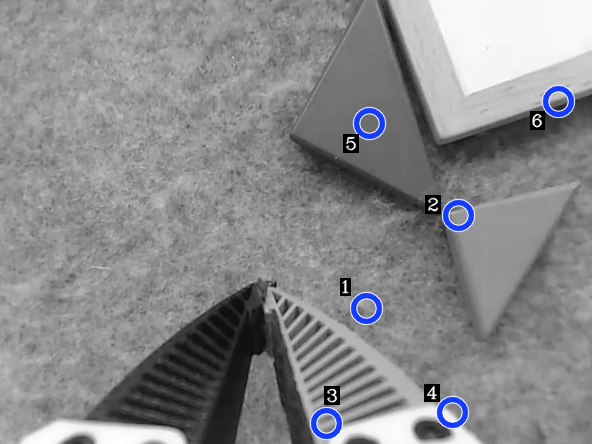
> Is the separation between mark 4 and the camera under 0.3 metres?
Yes.
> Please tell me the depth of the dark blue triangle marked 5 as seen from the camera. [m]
0.122 metres.
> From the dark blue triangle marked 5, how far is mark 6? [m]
0.047 metres.
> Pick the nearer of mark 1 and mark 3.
Mark 3.
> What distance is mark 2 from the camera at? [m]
0.117 metres.
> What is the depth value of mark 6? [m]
0.116 metres.
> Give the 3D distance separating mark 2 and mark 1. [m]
0.036 metres.
